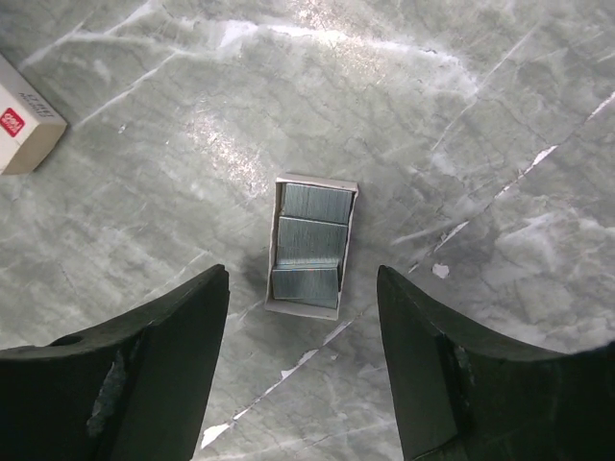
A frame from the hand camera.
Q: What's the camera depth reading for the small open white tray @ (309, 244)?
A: 15.5 centimeters.
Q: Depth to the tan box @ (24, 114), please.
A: 14.1 centimeters.
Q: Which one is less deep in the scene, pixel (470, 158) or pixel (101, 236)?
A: Pixel (470, 158).
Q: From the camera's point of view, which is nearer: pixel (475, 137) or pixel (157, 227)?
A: Pixel (475, 137).
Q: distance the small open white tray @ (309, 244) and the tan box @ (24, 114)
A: 11.9 centimeters.
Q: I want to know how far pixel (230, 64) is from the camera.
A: 14.3 centimeters.
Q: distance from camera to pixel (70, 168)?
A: 16.3 centimeters.
